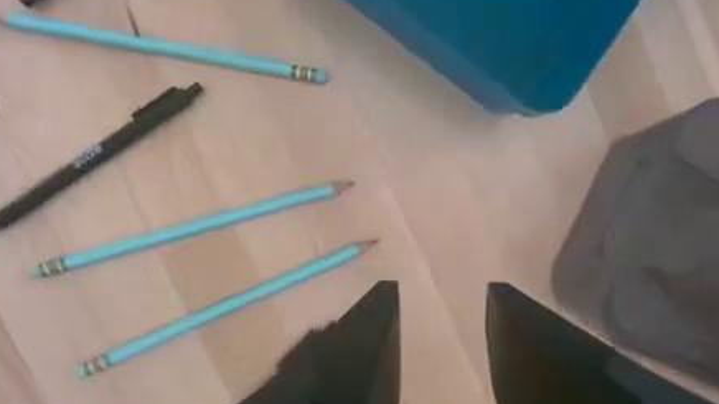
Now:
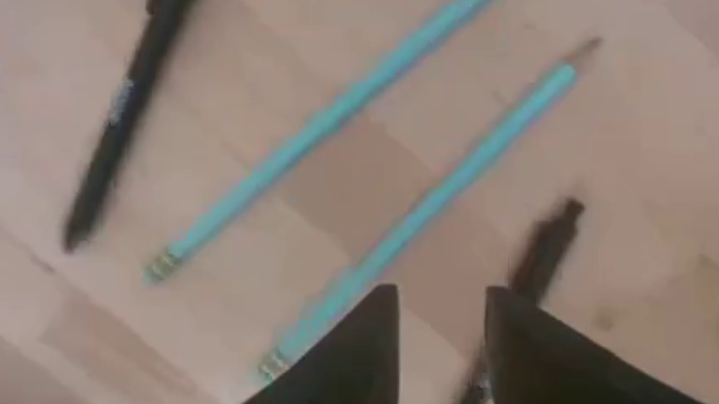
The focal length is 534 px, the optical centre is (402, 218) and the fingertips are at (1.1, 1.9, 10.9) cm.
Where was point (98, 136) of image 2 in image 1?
[56, 169]
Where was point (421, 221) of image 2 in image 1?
[245, 302]
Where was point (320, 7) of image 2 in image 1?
[235, 159]
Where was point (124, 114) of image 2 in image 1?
[84, 164]
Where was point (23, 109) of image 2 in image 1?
[11, 131]
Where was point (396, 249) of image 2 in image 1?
[223, 313]
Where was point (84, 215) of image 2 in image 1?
[13, 213]
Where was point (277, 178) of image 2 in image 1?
[162, 243]
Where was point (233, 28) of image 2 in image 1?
[178, 146]
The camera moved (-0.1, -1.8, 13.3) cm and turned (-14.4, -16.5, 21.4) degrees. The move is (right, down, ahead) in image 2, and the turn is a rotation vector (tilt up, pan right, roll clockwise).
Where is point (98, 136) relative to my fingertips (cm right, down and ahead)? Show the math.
Match in image 1: (56, 169)
Lens distortion: small
With the camera's turn undone = (56, 169) rotated by (14.4, 16.5, -21.4) degrees = (218, 138)
Parallax in x = 218 - 98 = 120 px
Pixels from centre = 218 - 402 = -184 px
Depth = (focal length · move right - pixels from centre · move ahead) / parallax = (534 · (-0.1) - (-184) · 13.3) / 120 = (-53.4 - (-2447.2)) / 120 = 2393.8 / 120 = 19.9 cm
Right of the camera = (x - centre x) · depth / focal length = (98 - 402) · 19.9 / 534 = -11.3 cm
Down from the camera = (y - centre y) · depth / focal length = (136 - 218) · 19.9 / 534 = -3.1 cm
Offset = (right, down, depth) - fingertips = (-11.3, -3.1, 19.9) - (1.1, 1.9, 10.9) = (-12.4, -5.0, 9.0) cm
Would closing now pinch that exact spot? no
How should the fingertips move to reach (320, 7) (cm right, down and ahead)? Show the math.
Match in image 1: (235, 159)
Lens distortion: small
With the camera's turn undone = (235, 159) rotated by (14.4, 16.5, -21.4) degrees = (353, 64)
Parallax in y = 64 - 7 = 57 px
Pixels from centre = 64 - 218 = -154 px
Depth = (focal length · move down - pixels from centre · move ahead) / parallax = (534 · (-1.8) - (-154) · 13.3) / 57 = (-961.2 - (-2048.2)) / 57 = 1087 / 57 = 19.1 cm
Right of the camera = (x - centre x) · depth / focal length = (320 - 402) · 19.1 / 534 = -2.9 cm
Down from the camera = (y - centre y) · depth / focal length = (7 - 218) · 19.1 / 534 = -7.5 cm
Offset = (right, down, depth) - fingertips = (-2.9, -7.5, 19.1) - (1.1, 1.9, 10.9) = (-4.0, -9.4, 8.2) cm
Would closing now pinch that exact spot? no
